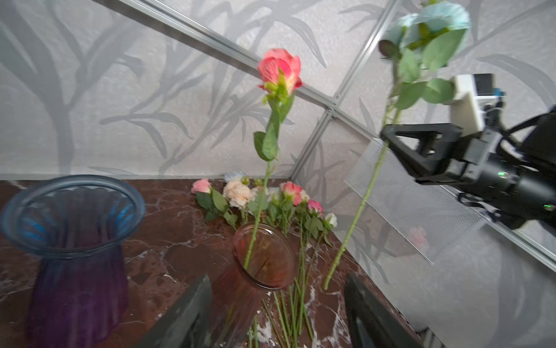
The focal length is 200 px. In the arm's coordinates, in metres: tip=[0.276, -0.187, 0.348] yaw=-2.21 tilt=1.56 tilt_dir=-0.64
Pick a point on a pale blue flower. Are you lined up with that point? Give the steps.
Pale blue flower: pixel (433, 18)
Where the gripper would land if lowered vertically: below the picture
Gap right in the picture ~ 0.122 m
Gap up in the picture ~ 0.254 m
Picture right, in the arm's axes = (cos(yaw), sin(yaw)) = (cos(-2.21), sin(-2.21)) = (-0.597, -0.803)
Picture up, in the arm's axes = (-sin(yaw), cos(yaw)) = (0.803, -0.597)
Move = gap right * picture right + gap up * picture up = 0.122 * (-0.597, -0.803) + 0.254 * (0.803, -0.597) = (0.131, -0.250) m
Target = tip + move = (0.276, -0.187) + (0.131, -0.250) = (0.407, -0.437) m
Distance to move = sqrt(0.131**2 + (-0.250)**2) = 0.282 m
Lined up (within 0.02 m)? 0.282 >= 0.02, so no
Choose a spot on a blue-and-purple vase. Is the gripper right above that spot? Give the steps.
Blue-and-purple vase: pixel (76, 241)
Where the gripper would land if lowered vertically: below the picture
Gap right in the picture ~ -0.176 m
Gap up in the picture ~ 0.110 m
Picture right, in the arm's axes = (cos(yaw), sin(yaw)) = (cos(-2.21), sin(-2.21)) = (-0.597, -0.803)
Picture up, in the arm's axes = (-sin(yaw), cos(yaw)) = (0.803, -0.597)
Move = gap right * picture right + gap up * picture up = -0.176 * (-0.597, -0.803) + 0.110 * (0.803, -0.597) = (0.193, 0.076) m
Target = tip + move = (0.276, -0.187) + (0.193, 0.076) = (0.469, -0.111) m
Distance to move = sqrt(0.193**2 + 0.076**2) = 0.207 m
Lined up (within 0.02 m)? 0.207 >= 0.02, so no
